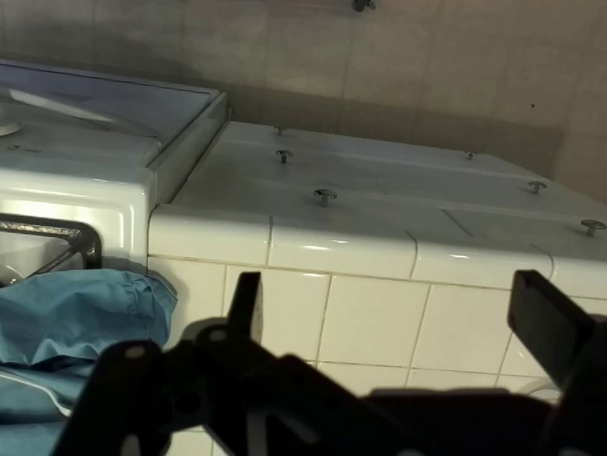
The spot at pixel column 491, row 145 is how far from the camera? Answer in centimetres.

About 112.3 cm

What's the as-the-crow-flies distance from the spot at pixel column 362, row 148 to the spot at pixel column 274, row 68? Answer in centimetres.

About 28.7 cm

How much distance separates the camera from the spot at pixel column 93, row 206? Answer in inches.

About 17.2 in

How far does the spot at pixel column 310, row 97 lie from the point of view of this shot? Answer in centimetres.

About 105.5 cm

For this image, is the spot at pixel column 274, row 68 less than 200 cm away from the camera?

Yes

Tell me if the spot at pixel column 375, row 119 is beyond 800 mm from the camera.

Yes

